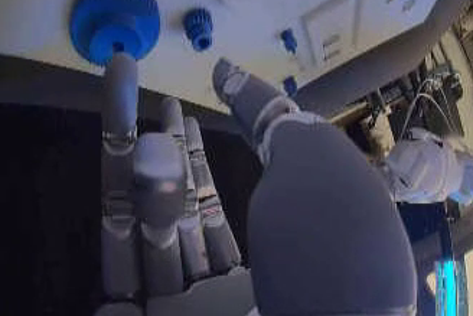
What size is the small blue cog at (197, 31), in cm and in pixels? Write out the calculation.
Actual span ≈ 2.6 cm
Edge pixels: (197, 9), (197, 49)
Span in pixels = 49 − 9 = 40 px
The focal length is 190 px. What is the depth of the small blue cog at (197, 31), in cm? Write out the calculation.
Depth = focal length × actual span / span in pixels = 190 × 2.6 / 40 = 12.3 cm
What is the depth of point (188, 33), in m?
0.134
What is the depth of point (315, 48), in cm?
22.4
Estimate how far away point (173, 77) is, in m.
0.189
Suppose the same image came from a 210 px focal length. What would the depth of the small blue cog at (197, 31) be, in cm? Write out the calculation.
Depth = focal length × actual span / span in pixels = 210 × 2.6 / 40 = 13.7 cm
